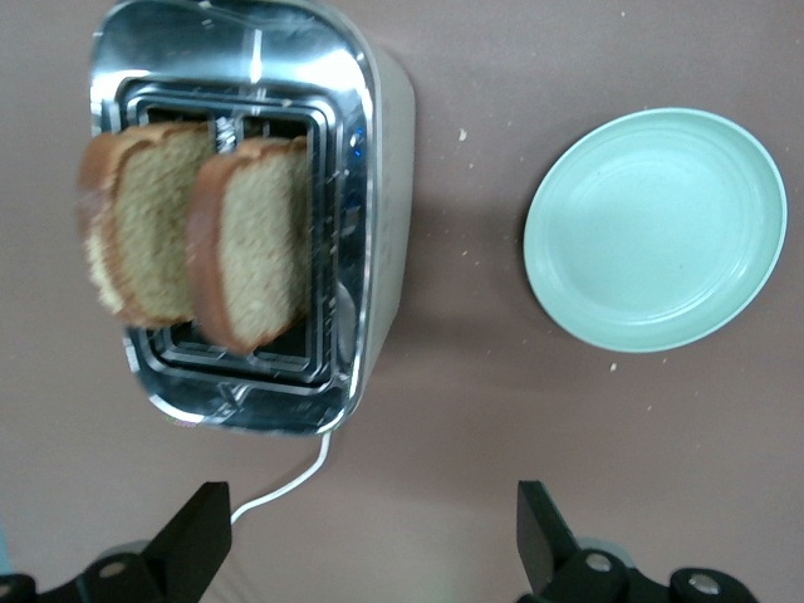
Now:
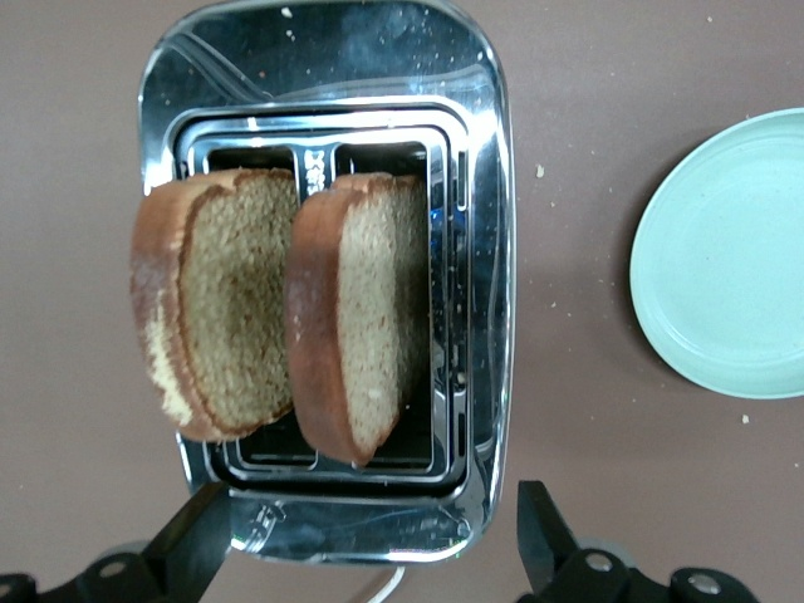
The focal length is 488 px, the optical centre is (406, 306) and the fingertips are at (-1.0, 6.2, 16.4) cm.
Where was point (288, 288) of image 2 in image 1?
[188, 223]
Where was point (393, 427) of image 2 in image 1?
[282, 333]
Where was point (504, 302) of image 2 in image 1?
[364, 248]
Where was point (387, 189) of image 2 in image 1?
[283, 152]
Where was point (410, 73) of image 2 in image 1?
[297, 65]
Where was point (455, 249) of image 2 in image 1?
[332, 204]
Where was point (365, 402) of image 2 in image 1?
[247, 310]
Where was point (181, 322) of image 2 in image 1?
[113, 238]
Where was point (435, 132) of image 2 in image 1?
[317, 113]
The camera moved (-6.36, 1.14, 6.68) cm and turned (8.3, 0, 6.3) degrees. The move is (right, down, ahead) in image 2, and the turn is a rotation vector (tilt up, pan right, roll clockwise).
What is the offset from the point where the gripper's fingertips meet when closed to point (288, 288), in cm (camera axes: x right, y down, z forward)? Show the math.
In image 1: (188, 223)
Lens distortion: small
With the camera's turn undone = (188, 223) rotated by (-8.3, 0, -6.3) degrees = (186, 318)
Shift in x = 186 − 288 = -102 px
Pixels from centre = 186 − 406 = -220 px
Depth = (focal length × move right − pixels from centre × move ahead) ÷ shift = (488 × (-6.36) − (-220) × 6.68) ÷ (-102) = (-3103.68 − (-1469.6)) ÷ (-102) = -1634.08 ÷ (-102) = 16.0 cm
Right of the camera = (x − centre x) × depth ÷ focal length = (288 − 406) × 16.0 ÷ 488 = -3.9 cm
Down from the camera = (y − centre y) × depth ÷ focal length = (288 − 306) × 16.0 ÷ 488 = -0.6 cm
Offset = (right, down, depth) − fingertips = (-3.9, -0.6, 16.0) − (-1.0, 6.2, 16.4) = (-2.9, -6.8, -0.4) cm
Would closing now pinch that exact spot? no
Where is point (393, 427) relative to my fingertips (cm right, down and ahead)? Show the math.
In image 1: (282, 333)
Lens distortion: small
With the camera's turn undone = (282, 333) rotated by (-8.3, 0, -6.3) degrees = (287, 419)
Shift in x = 287 − 393 = -106 px
Pixels from centre = 287 − 406 = -119 px
Depth = (focal length × move right − pixels from centre × move ahead) ÷ shift = (488 × (-6.36) − (-119) × 6.68) ÷ (-106) = (-3103.68 − (-794.92)) ÷ (-106) = -2308.76 ÷ (-106) = 21.8 cm
Right of the camera = (x − centre x) × depth ÷ focal length = (393 − 406) × 21.8 ÷ 488 = -0.6 cm
Down from the camera = (y − centre y) × depth ÷ focal length = (427 − 306) × 21.8 ÷ 488 = 5.4 cm
Offset = (right, down, depth) − fingertips = (-0.6, 5.4, 21.8) − (-1.0, 6.2, 16.4) = (0.4, -0.8, 5.4) cm
Would closing now pinch that exact spot? no
